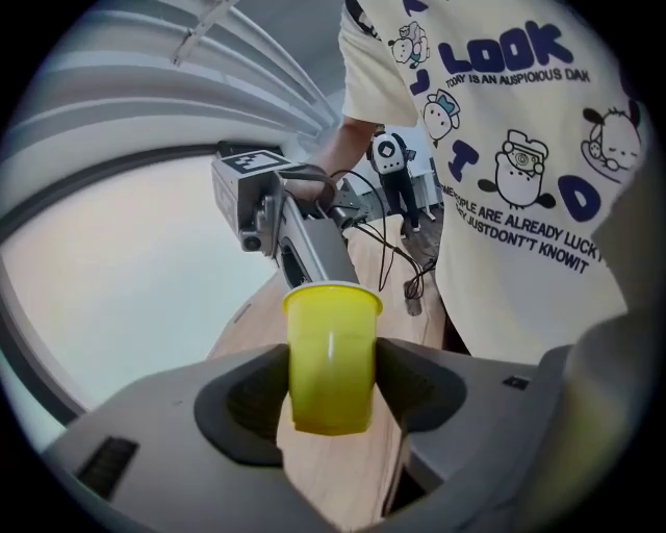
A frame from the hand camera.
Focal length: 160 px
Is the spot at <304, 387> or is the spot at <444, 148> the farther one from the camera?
spot at <444, 148>

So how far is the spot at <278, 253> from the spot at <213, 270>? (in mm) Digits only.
950

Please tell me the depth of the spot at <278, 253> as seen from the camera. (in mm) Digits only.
162

